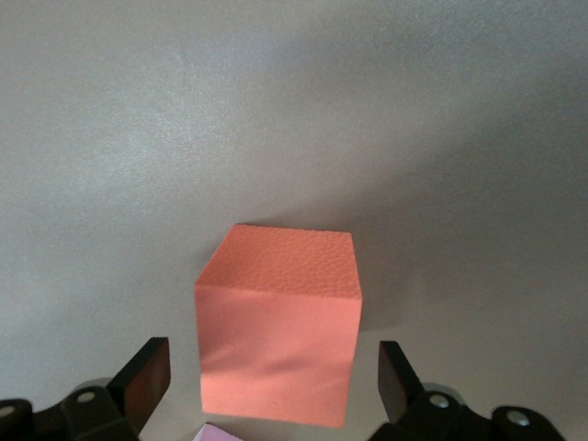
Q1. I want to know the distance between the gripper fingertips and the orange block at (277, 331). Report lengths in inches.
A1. 1.6

